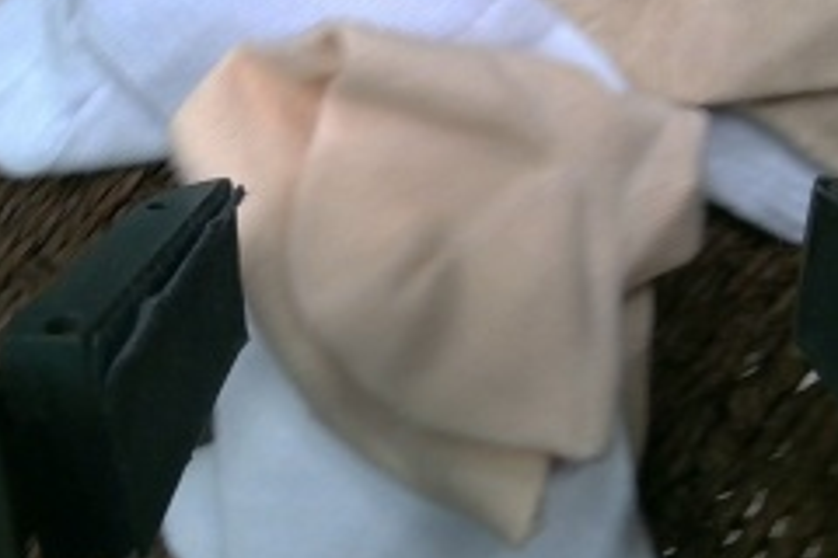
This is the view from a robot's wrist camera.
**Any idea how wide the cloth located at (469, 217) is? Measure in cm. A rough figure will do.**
Around 7 centimetres, I'd say.

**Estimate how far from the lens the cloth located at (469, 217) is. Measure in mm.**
125 millimetres from the camera.

